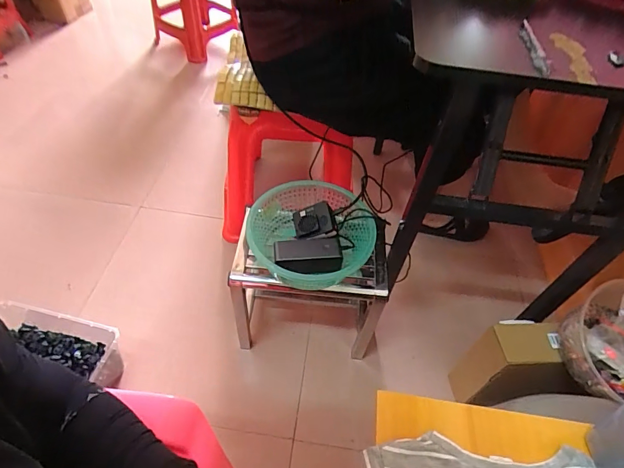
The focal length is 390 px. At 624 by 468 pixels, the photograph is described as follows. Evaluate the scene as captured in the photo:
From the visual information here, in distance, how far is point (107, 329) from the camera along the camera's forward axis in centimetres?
87.0

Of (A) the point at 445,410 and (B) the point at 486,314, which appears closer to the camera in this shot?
(A) the point at 445,410

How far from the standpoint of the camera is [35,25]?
210.3 cm

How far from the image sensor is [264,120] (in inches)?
36.75

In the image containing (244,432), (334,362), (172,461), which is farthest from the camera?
(334,362)

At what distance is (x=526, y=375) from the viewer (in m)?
0.764

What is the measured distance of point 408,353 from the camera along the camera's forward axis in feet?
3.464

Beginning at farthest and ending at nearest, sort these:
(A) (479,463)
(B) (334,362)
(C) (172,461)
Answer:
(B) (334,362)
(A) (479,463)
(C) (172,461)

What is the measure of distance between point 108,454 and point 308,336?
74.5 centimetres

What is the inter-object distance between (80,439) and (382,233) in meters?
0.634

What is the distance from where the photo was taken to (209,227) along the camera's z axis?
1280 millimetres

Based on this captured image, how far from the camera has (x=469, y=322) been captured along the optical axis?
112.2 centimetres

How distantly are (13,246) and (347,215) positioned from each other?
3.400 feet

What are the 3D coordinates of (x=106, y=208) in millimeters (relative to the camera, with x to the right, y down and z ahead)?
(-677, -84, 1287)

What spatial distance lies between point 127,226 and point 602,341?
1.284m

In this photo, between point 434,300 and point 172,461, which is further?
point 434,300

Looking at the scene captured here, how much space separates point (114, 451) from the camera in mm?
335

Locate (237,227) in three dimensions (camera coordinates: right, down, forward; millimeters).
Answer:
(-235, -21, 1228)

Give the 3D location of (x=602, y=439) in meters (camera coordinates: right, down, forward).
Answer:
(0.309, 0.218, 0.415)

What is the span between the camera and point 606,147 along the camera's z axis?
0.596 meters

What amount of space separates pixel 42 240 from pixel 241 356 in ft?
2.409

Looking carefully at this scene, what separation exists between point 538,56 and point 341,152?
0.897 metres

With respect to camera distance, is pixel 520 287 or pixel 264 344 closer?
pixel 264 344
